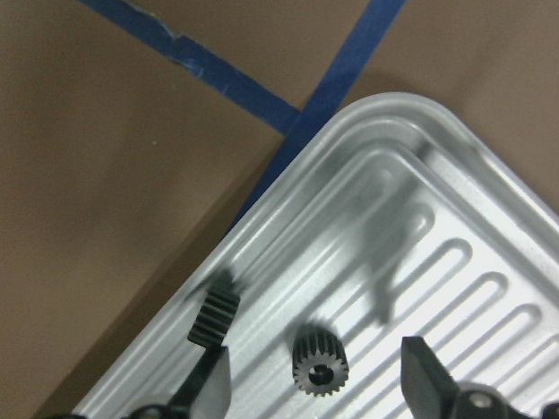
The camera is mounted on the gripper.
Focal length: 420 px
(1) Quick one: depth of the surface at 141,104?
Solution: 14.6 cm
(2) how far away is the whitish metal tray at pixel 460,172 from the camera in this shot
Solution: 14.7 cm
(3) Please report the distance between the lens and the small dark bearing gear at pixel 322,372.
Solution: 16.2 cm
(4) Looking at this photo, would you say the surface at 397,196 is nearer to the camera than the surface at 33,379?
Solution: yes
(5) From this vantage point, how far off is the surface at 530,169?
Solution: 14.8 cm
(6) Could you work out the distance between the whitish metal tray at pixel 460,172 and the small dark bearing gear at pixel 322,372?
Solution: 9.1 cm
